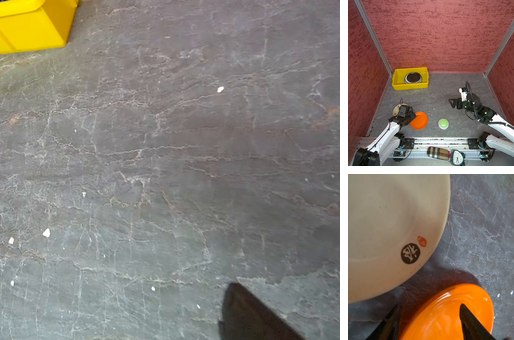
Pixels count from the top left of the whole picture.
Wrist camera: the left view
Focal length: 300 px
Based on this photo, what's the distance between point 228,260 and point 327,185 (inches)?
3.9in.
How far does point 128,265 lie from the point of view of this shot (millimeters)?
306mm.
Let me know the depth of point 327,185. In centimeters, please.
30.8cm.
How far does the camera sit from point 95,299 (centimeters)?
29.9cm.
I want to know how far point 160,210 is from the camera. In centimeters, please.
31.9cm.
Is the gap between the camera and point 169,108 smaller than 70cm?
Yep.
